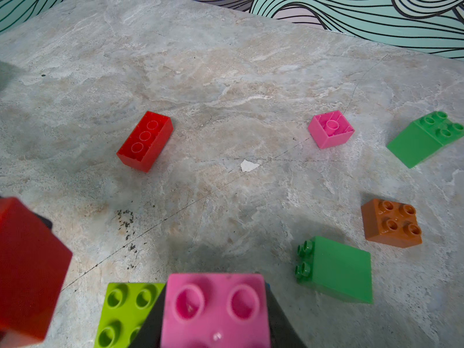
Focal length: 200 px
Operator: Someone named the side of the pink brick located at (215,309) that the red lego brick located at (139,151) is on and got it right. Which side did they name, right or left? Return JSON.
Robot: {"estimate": "left"}
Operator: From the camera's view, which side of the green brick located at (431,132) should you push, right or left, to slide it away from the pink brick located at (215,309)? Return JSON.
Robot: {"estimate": "left"}
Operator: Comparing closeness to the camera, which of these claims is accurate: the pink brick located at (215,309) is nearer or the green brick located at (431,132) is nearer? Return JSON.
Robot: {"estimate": "the pink brick is nearer"}
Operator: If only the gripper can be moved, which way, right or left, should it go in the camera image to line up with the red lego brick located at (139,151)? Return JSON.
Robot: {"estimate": "left"}
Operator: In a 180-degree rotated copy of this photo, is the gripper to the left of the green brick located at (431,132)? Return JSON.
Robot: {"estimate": "no"}
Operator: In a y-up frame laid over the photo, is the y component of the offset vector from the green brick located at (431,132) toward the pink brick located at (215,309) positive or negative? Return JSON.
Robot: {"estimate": "negative"}
